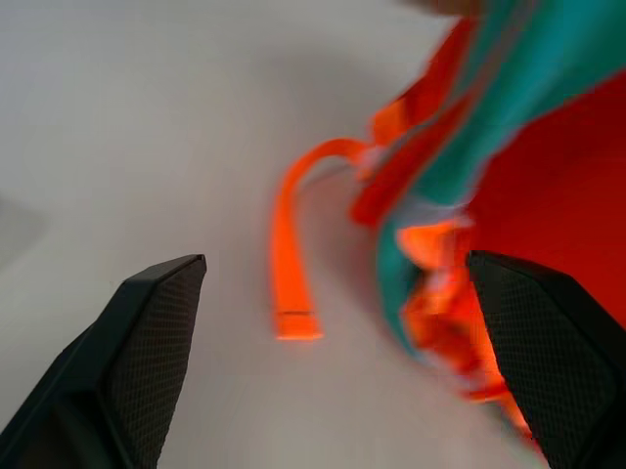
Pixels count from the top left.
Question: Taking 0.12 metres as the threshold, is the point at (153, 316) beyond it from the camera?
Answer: no

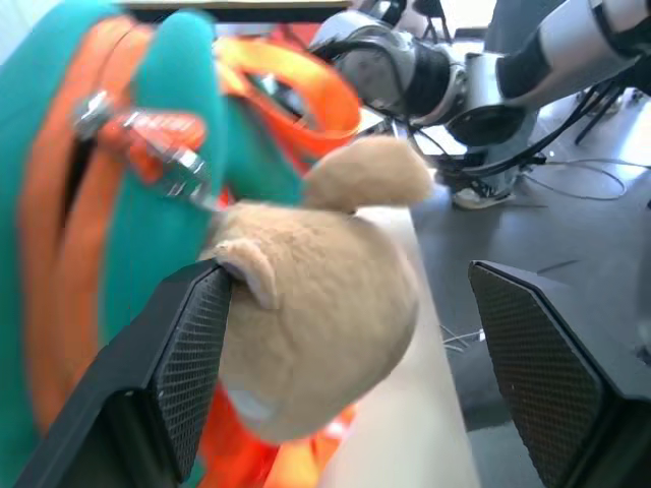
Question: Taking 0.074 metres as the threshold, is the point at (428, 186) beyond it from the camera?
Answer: yes

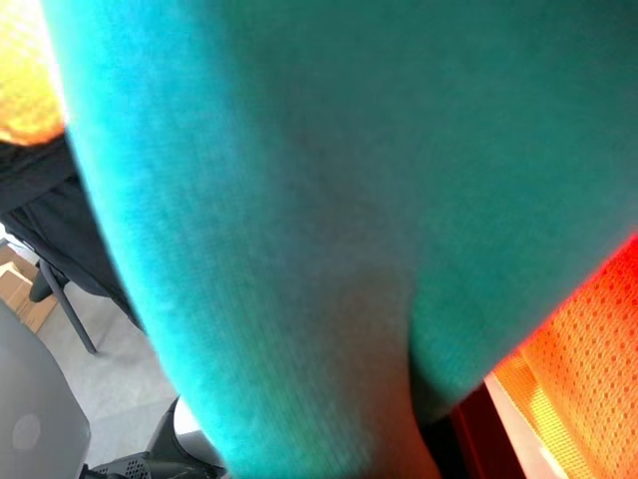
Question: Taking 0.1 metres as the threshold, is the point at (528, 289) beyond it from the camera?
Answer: no

